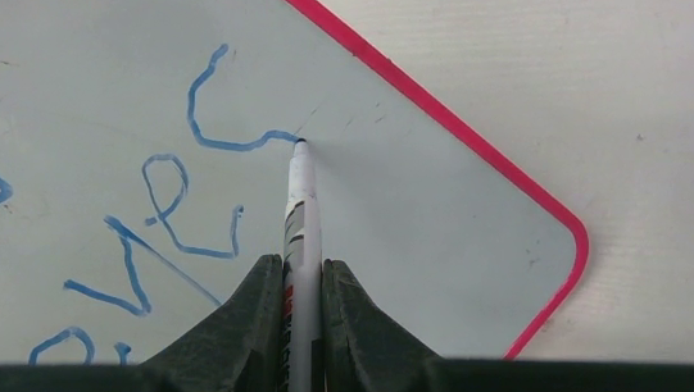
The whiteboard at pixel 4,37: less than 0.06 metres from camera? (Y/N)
N
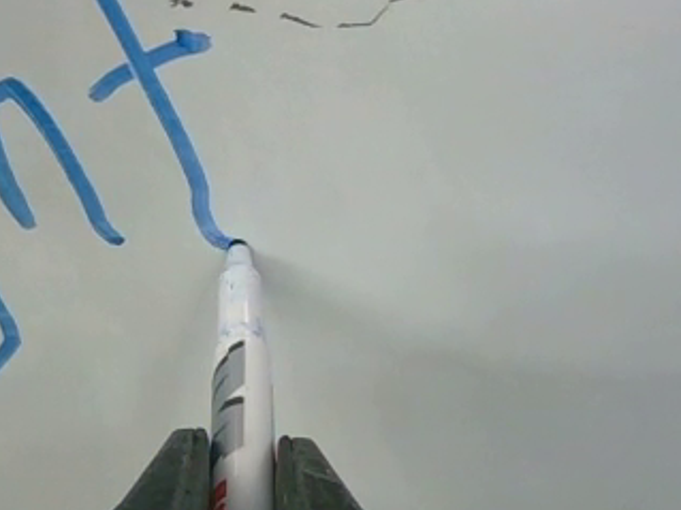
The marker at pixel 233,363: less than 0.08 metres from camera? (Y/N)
N
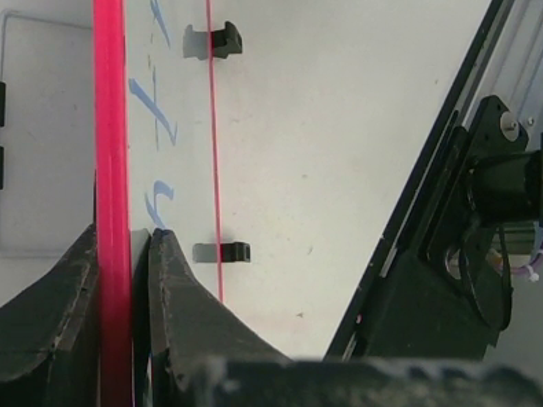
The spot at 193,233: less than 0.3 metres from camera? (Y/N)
N
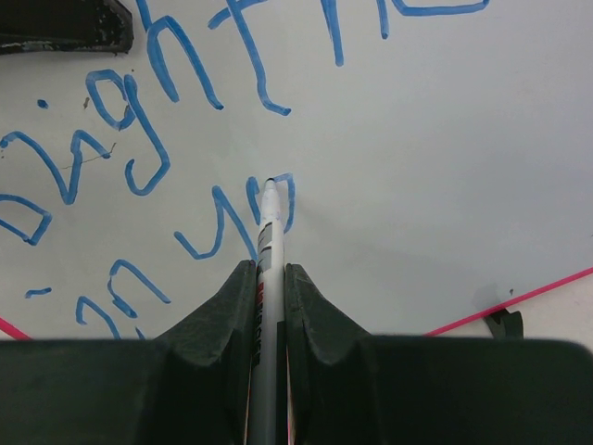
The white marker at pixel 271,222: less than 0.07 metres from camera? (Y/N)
N
